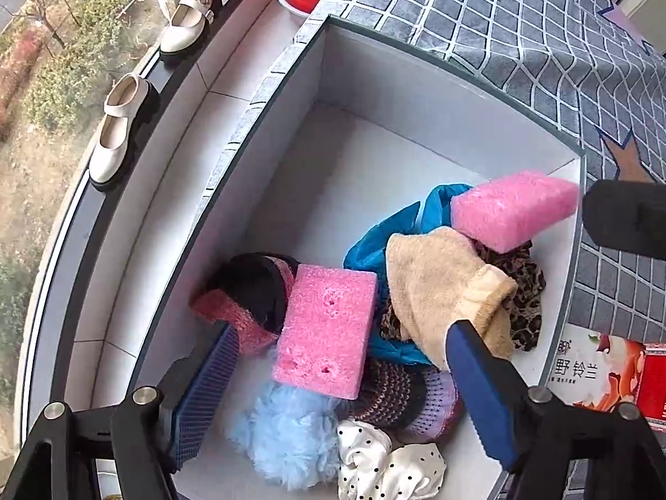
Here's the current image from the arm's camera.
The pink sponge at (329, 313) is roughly 5cm across.
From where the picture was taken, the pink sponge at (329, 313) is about 18cm away.
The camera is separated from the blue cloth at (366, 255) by 21cm.
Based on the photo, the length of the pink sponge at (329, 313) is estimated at 7cm.
